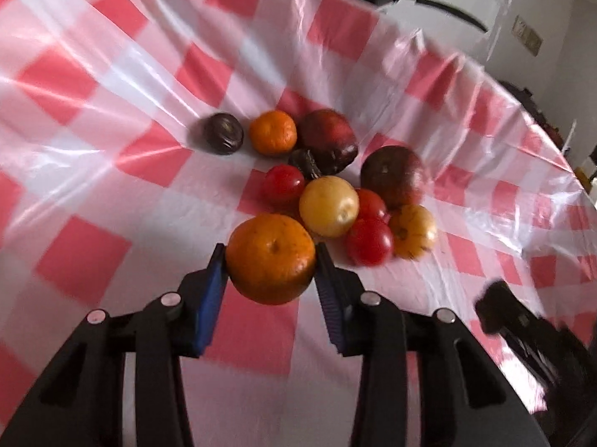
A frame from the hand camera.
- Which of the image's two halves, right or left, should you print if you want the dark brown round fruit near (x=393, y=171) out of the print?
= left
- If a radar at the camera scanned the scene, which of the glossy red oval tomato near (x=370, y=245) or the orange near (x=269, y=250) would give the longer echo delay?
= the glossy red oval tomato
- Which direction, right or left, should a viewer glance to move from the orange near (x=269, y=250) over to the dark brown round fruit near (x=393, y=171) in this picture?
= right
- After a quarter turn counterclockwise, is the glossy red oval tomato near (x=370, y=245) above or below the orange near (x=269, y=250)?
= above
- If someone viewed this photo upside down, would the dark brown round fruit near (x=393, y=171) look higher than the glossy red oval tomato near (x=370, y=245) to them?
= no
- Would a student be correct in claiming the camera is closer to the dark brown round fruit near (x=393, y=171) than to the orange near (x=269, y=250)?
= no
